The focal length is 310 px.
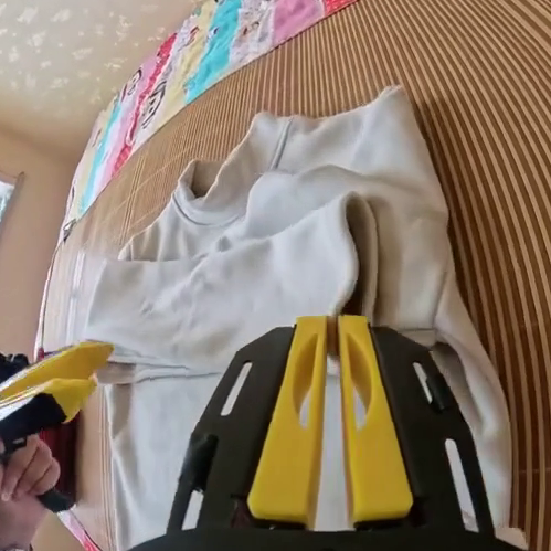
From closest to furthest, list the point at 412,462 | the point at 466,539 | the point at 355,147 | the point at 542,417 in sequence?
the point at 466,539
the point at 412,462
the point at 542,417
the point at 355,147

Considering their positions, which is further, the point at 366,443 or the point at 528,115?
the point at 528,115

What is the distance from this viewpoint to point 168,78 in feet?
2.657

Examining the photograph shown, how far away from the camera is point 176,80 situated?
747 millimetres

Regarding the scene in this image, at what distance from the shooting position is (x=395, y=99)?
8.95 inches

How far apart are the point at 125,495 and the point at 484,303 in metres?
0.470

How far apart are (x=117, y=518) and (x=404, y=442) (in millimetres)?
470

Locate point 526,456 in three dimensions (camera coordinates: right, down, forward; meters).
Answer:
(0.138, 0.098, 0.113)

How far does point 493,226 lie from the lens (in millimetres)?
170

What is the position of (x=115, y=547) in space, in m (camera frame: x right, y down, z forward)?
(-0.294, 0.428, 0.351)

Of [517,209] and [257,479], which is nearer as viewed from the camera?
[257,479]

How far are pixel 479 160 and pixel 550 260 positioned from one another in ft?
0.300

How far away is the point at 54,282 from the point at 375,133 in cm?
118.0

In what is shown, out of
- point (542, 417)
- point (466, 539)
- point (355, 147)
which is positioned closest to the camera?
point (466, 539)

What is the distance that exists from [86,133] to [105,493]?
5.851 feet

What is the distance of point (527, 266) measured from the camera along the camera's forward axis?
149 millimetres

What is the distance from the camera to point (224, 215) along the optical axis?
348 mm

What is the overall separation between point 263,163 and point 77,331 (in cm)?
61.0

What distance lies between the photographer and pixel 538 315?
0.136 meters

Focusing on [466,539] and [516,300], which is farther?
[516,300]

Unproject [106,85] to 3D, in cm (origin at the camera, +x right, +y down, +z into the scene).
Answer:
(-84.5, -93.7, 126.8)

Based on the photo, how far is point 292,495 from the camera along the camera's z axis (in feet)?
0.180

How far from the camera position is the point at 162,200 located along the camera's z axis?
500 mm
